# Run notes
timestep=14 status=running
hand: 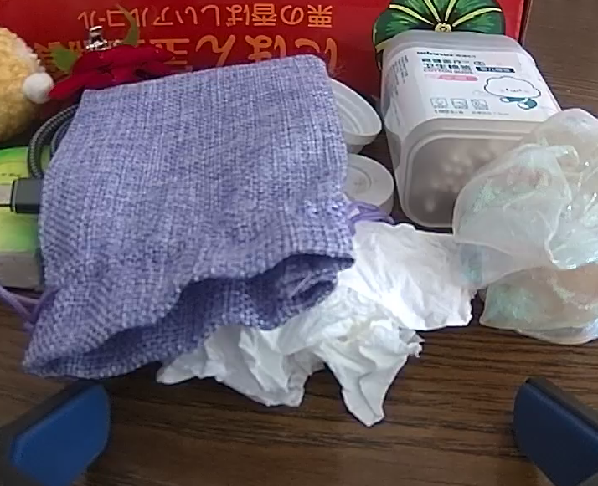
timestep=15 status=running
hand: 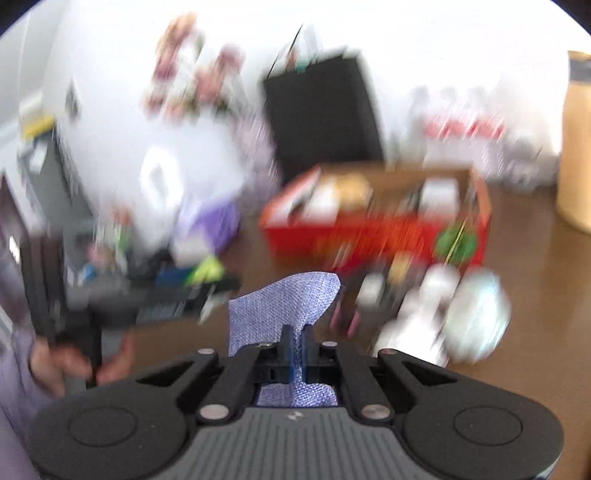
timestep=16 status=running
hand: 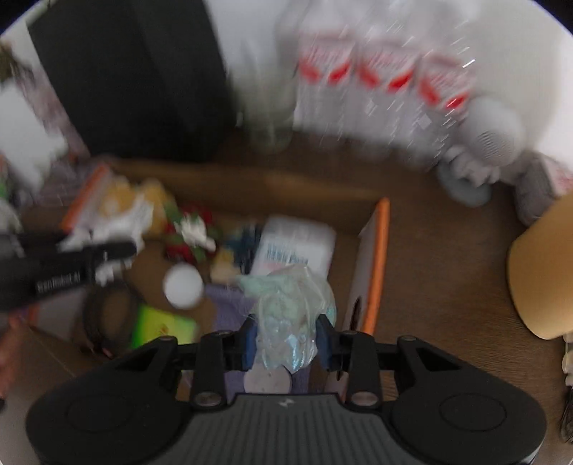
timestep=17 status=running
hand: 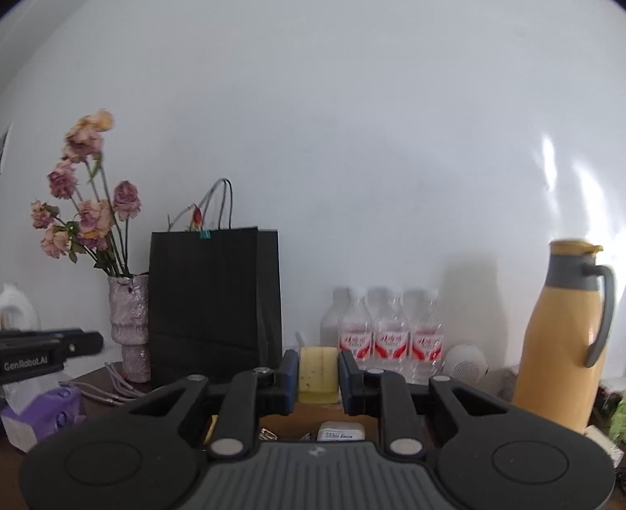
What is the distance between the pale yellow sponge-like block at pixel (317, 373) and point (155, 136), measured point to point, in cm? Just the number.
77.9

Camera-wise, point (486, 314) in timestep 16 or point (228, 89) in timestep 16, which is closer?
point (486, 314) in timestep 16

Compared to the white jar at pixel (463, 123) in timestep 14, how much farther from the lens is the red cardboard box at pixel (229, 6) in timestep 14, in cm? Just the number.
6.9

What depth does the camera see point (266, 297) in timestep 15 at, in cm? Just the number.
15.7

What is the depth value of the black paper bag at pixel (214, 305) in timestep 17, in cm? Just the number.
50.0

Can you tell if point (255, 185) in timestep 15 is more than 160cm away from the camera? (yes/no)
no

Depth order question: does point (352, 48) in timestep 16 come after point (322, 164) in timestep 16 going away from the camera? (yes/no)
no

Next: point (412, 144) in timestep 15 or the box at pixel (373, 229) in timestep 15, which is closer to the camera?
box at pixel (373, 229) in timestep 15

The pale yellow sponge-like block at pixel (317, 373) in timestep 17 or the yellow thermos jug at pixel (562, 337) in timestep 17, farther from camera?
yellow thermos jug

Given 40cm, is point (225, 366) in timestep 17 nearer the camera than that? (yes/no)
no

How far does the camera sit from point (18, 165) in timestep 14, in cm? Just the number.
21.5

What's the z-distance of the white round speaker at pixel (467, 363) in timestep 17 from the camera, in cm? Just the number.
43.7

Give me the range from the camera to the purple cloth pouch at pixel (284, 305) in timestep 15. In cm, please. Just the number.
15.0

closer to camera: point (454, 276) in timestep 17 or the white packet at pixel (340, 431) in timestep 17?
white packet at pixel (340, 431) in timestep 17

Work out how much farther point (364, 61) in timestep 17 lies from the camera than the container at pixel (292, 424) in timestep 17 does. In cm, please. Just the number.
15.8

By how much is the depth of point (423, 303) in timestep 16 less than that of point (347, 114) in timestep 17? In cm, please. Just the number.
32.2

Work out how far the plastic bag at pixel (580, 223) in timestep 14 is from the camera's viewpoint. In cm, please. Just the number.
14.1

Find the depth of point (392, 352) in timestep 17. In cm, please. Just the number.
48.1

